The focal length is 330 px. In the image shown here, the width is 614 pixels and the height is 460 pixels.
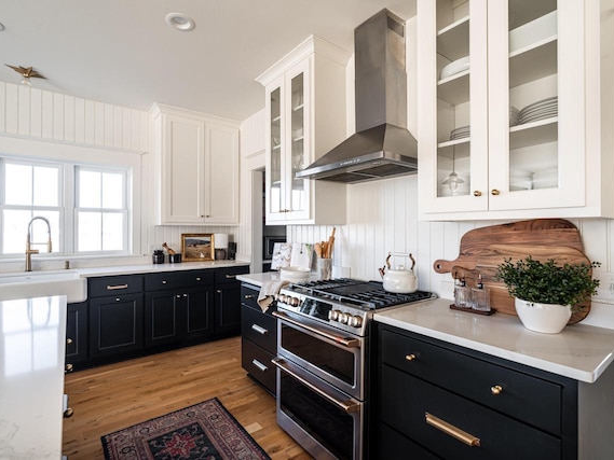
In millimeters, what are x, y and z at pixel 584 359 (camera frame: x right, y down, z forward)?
(892, 417, 1075)

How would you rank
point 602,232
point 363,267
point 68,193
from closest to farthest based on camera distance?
point 602,232 < point 363,267 < point 68,193

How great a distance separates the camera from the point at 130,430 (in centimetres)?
212

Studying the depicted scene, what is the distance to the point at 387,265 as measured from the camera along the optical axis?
2.22 meters

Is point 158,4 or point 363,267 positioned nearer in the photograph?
point 158,4

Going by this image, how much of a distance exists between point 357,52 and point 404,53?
31 centimetres

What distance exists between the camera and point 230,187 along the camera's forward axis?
4.12 meters

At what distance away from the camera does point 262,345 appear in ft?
8.23

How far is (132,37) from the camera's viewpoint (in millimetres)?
2299

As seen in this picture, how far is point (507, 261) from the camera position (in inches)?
65.3

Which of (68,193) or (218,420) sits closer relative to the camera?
(218,420)

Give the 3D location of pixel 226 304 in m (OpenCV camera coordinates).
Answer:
(-0.95, 0.87, 3.81)

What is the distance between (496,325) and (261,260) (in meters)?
3.03

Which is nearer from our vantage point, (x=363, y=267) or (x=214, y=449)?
(x=214, y=449)

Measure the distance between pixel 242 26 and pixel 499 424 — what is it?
258 cm

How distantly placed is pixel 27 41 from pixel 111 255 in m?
2.11

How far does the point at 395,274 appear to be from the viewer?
1985mm

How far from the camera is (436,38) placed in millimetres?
1687

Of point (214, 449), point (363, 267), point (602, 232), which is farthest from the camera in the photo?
point (363, 267)

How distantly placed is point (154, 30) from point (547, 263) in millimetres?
2686

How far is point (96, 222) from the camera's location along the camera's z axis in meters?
3.67

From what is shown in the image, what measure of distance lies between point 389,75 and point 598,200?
4.52 feet

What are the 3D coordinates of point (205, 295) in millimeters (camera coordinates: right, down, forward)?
(-1147, 742, 3662)
